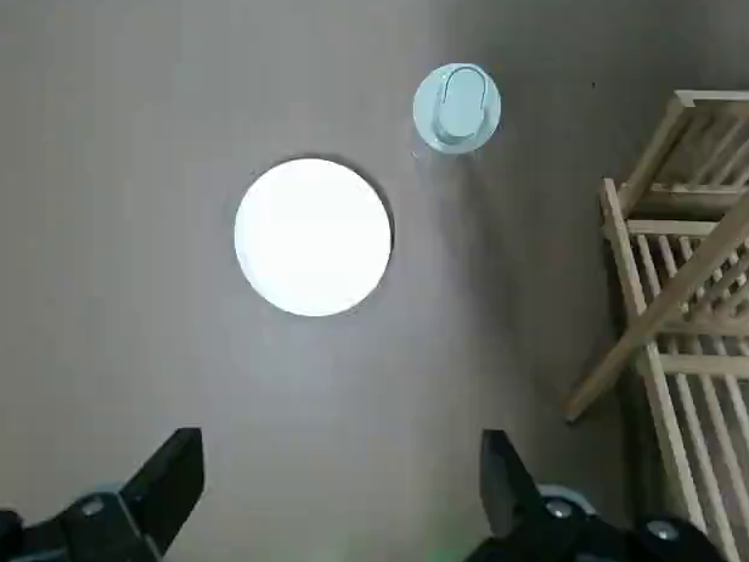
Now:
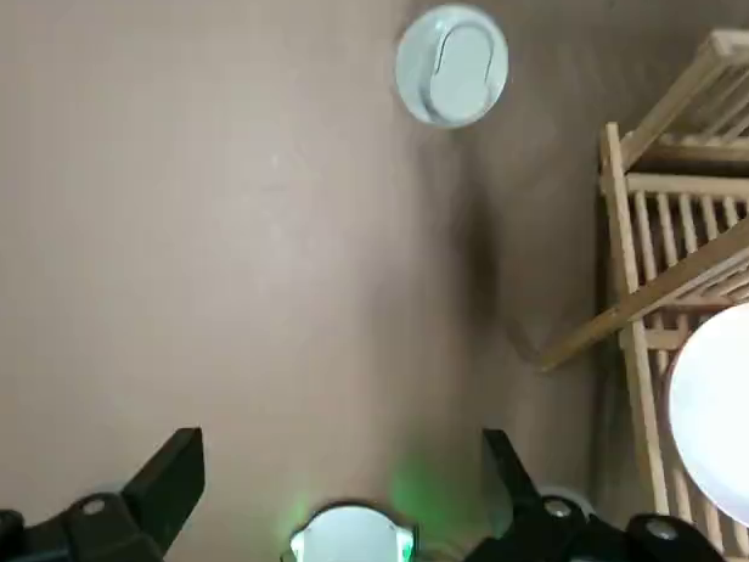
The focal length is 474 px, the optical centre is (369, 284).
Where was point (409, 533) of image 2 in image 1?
out of view
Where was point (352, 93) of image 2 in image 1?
[378, 161]
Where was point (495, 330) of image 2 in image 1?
[520, 378]
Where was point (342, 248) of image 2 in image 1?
[371, 298]
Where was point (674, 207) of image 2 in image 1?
[675, 248]
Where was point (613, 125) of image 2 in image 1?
[609, 180]
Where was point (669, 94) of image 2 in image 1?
[650, 144]
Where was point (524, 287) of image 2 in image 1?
[544, 334]
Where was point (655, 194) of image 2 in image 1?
[656, 236]
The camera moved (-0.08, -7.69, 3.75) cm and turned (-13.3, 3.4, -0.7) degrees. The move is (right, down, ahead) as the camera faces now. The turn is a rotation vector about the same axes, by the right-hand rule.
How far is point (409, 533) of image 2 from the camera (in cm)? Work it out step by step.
Match in image 1: out of view, so can't triangulate
Depth by eye: about 72.8 cm
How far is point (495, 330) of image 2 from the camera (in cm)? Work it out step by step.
Match in image 1: (520, 378)
Lens distortion: small
With the camera's turn undone = (520, 378) rotated by (13.3, -3.4, 0.7) degrees = (487, 268)
Shift in y = 268 - 330 = -62 px
Pixels from centre = 268 - 284 = -16 px
Depth = (focal length * move down - pixels from centre * move ahead) / shift = (474 * (-7.69) - (-16) * 3.75) / (-62) = (-3645.06 - (-60)) / (-62) = -3585.06 / (-62) = 57.8 cm
